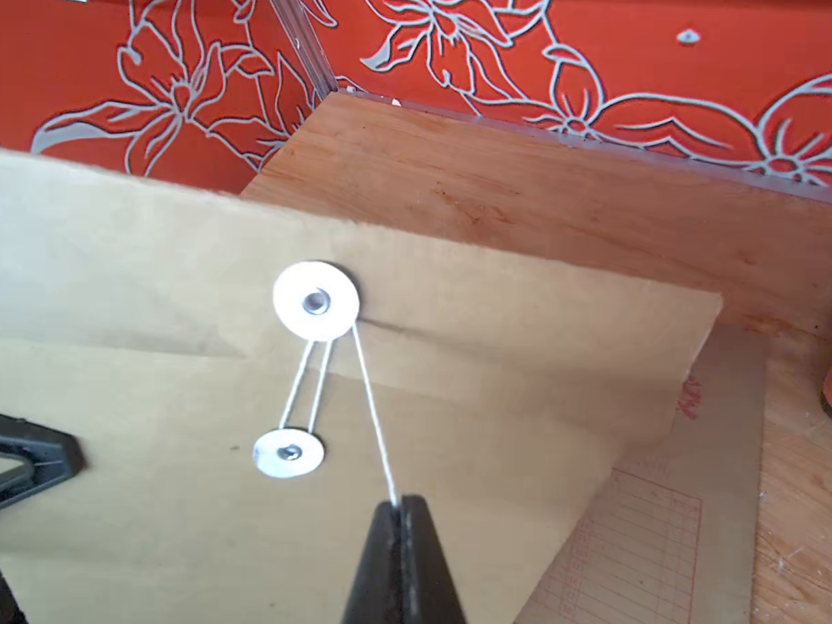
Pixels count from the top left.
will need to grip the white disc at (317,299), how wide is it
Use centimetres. 2.4cm
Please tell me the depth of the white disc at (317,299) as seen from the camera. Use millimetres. 128mm
